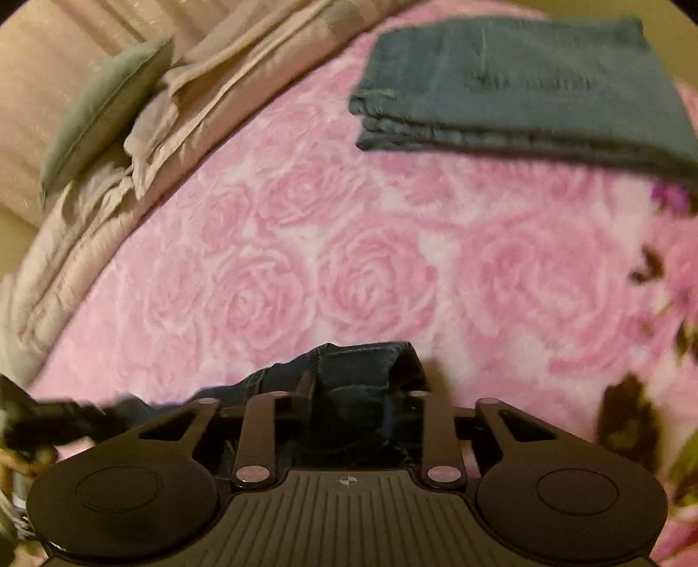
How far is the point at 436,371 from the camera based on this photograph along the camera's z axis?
0.603 ft

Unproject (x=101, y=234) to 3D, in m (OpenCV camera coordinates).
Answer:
(-0.520, -0.141, 0.527)

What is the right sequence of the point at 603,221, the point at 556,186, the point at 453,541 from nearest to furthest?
the point at 453,541 → the point at 603,221 → the point at 556,186

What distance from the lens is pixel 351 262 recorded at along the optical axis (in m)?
0.249

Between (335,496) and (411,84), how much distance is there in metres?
0.307

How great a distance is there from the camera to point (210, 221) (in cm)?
39.6

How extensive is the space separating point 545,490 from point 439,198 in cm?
22.1

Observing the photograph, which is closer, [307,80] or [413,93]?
[413,93]

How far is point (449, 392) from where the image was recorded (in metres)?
0.175

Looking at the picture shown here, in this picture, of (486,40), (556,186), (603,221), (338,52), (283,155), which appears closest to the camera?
(603,221)

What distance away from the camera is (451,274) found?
20.4 cm

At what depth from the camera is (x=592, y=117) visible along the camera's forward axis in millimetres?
154

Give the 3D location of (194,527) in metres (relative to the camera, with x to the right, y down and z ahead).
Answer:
(-0.026, 0.037, 0.040)

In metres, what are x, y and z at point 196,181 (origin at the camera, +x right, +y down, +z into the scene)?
(-0.263, -0.207, 0.489)

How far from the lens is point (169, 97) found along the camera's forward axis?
0.413 m

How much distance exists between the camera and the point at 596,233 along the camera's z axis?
0.160 meters

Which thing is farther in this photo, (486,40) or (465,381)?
(486,40)

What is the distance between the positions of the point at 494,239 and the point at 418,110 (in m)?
0.129

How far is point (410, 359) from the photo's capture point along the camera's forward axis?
0.494 ft

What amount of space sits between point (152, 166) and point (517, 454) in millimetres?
629

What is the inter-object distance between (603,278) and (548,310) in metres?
0.043

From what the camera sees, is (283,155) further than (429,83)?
Yes

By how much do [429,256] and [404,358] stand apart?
9.5 cm
